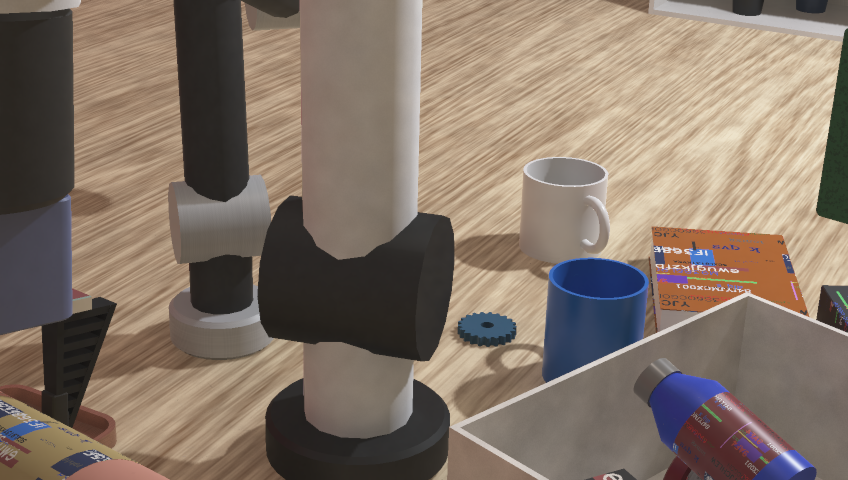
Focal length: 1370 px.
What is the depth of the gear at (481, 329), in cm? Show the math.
Physical size: about 5.0 cm
Endpoints: (458, 329), (516, 329)
Apparent size = 516 - 458 = 58 px
Depth = focal length * physical size / apparent size = 1370 * 5.0 / 58 = 118.1 cm
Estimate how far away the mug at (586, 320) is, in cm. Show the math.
Physical size: about 7.7 cm
Endpoints: (546, 318), (643, 325)
Apparent size = sqrt((643 - 546)^2 + (325 - 318)^2) = 97 px
Depth = focal length * physical size / apparent size = 1370 * 7.7 / 97 = 108.8 cm
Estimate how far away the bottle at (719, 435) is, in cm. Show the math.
Physical size: about 5.0 cm
Endpoints: (690, 468), (745, 406)
Apparent size = sqrt((745 - 690)^2 + (468 - 406)^2) = 83 px
Depth = focal length * physical size / apparent size = 1370 * 5.0 / 83 = 82.5 cm
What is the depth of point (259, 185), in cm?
112.5
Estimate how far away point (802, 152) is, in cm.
166.5
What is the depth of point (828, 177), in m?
0.599
